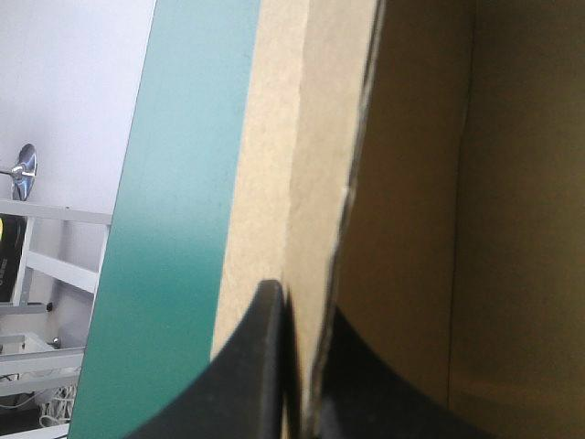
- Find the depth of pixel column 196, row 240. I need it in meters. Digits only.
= 0.387
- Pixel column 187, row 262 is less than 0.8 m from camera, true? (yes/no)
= yes
